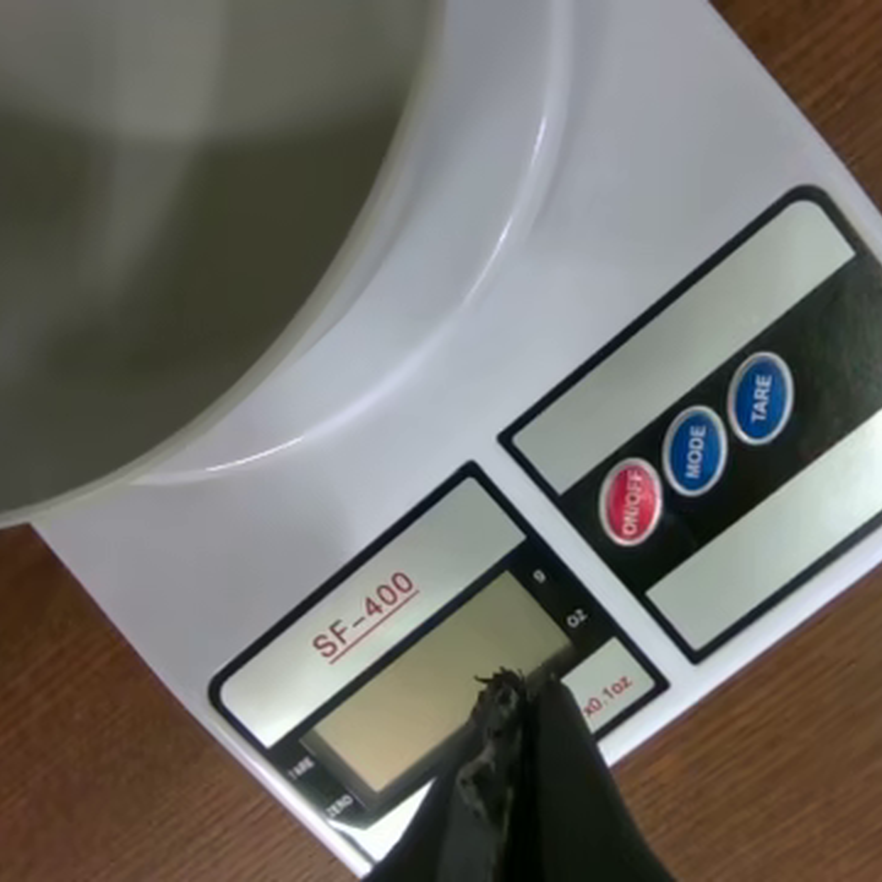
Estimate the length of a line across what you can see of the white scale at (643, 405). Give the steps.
Actual size ≈ 15.2 cm
Edges: (168, 685), (828, 150)
Size in pixels = sqrt((828 - 168)^2 + (685 - 150)^2) = 850 px
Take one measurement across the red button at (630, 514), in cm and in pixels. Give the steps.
Actual size ≈ 1.6 cm
Edges: (630, 459), (630, 545)
Size in pixels = 545 - 459 = 86 px
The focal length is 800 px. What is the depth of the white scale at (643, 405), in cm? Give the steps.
Depth = focal length * actual size / size in pixels = 800 * 15.2 / 850 = 14.3 cm
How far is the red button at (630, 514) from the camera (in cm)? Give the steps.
Depth = focal length * actual size / size in pixels = 800 * 1.6 / 86 = 14.9 cm
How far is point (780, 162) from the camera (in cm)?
13.1
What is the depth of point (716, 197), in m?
0.132
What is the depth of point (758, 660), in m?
0.161
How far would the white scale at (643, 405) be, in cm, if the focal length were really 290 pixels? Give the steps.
Depth = focal length * actual size / size in pixels = 290 * 15.2 / 850 = 5.2 cm
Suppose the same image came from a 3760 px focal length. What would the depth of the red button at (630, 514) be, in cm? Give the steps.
Depth = focal length * actual size / size in pixels = 3760 * 1.6 / 86 = 70.0 cm
